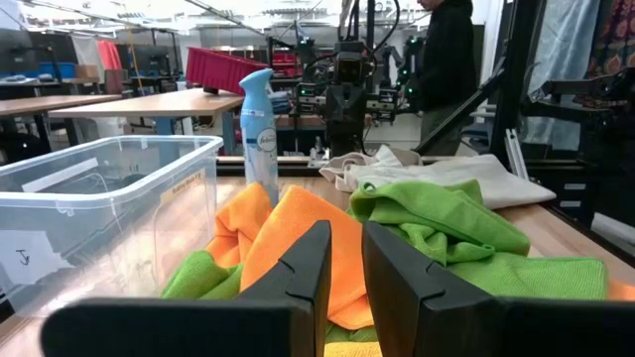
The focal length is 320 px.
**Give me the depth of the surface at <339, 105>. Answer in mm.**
546 mm.

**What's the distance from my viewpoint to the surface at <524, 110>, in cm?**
92.3 cm.

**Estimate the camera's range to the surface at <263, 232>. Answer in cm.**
35.3 cm.

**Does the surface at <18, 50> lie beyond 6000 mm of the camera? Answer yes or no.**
No.

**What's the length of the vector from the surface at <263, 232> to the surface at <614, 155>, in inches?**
33.3 in.

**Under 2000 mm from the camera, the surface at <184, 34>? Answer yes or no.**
No.

